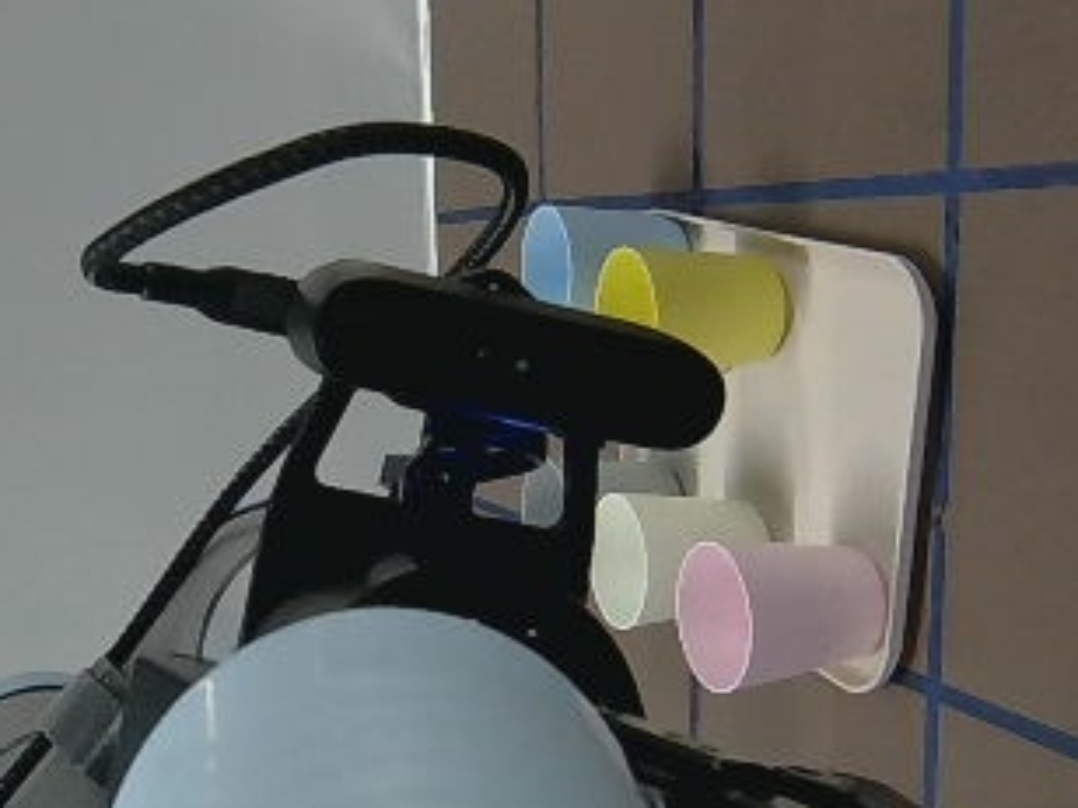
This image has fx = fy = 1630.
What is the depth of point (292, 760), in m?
0.172
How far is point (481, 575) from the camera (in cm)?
32.7
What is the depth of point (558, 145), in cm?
115.2
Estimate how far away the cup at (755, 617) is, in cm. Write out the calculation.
Physical size ≈ 10.3 cm
Edge pixels: (680, 617), (887, 617)
Apparent size = 887 - 680 = 207 px
Distance = focal length × physical size / apparent size = 1630 × 10.3 / 207 = 81.1 cm
